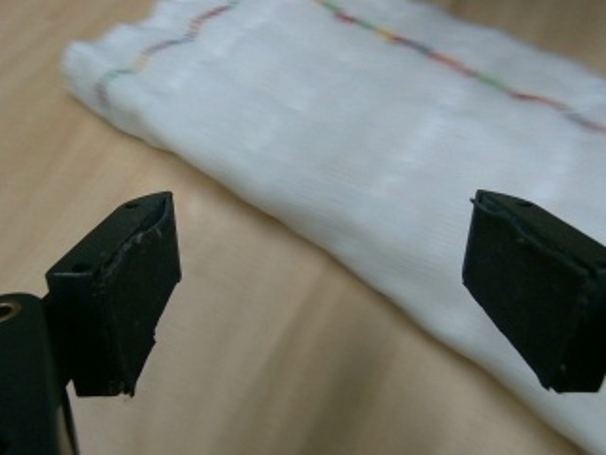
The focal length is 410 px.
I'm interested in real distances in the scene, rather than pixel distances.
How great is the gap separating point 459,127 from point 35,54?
0.686 feet

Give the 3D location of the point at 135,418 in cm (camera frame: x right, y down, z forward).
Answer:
(-5.5, 6.2, 13.3)

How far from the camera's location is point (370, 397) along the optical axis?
0.133 m

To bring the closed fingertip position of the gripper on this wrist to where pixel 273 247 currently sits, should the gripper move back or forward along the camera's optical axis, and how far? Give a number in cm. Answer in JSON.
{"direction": "forward", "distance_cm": 4.8}

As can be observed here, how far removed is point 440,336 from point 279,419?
60 millimetres

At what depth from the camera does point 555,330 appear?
0.233 feet

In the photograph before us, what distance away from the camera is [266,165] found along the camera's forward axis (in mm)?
159

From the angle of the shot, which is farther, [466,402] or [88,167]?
[88,167]

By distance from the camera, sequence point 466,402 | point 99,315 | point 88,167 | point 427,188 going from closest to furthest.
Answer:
point 99,315, point 466,402, point 427,188, point 88,167

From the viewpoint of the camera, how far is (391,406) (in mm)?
131

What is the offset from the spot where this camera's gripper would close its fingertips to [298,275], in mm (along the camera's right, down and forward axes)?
(-5, 22, 43)

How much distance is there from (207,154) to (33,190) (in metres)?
0.078

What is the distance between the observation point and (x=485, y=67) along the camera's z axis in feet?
0.609

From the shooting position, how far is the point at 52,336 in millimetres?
63

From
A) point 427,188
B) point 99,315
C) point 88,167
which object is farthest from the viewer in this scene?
point 88,167

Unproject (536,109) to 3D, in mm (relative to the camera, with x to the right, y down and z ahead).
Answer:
(99, -50, 174)

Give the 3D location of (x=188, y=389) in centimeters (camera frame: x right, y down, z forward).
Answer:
(-3.8, 5.4, 13.6)

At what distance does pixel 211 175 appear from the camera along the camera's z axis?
0.542ft

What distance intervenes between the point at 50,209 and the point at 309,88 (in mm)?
120

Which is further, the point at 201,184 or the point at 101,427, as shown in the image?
the point at 201,184

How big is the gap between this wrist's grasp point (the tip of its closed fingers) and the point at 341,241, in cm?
4.5

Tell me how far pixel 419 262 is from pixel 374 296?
0.065 ft

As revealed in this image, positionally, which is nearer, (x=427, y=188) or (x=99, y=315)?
(x=99, y=315)

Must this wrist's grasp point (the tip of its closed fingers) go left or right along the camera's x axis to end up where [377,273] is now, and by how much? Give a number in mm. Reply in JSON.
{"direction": "right", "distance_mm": 24}

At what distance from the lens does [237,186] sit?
16.0 centimetres

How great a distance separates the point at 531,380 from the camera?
5.16 inches

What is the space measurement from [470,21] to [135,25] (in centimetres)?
16.7
